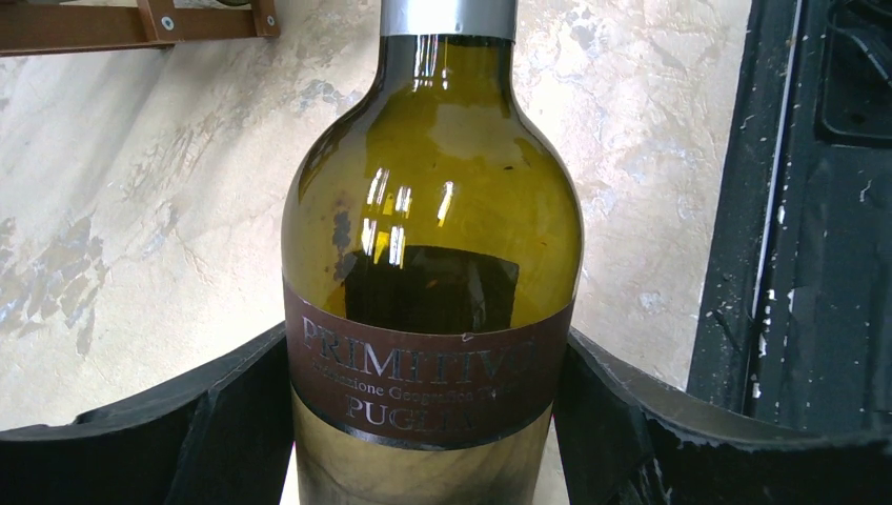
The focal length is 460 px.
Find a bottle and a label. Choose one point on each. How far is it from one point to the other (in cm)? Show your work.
Bottle: at (431, 221), depth ≈ 8.4 cm
Label: at (422, 391), depth ≈ 9.0 cm
Offset in the image plane ≈ 3.3 cm
Depth offset = 9.0 - 8.4 = 0.6 cm
Straight-line distance = √(offset in the image plane² + depth offset²) = √(3.3² + 0.6²) = 3.4 cm
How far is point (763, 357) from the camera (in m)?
0.21
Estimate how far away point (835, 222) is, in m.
0.22
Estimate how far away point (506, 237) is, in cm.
8.7
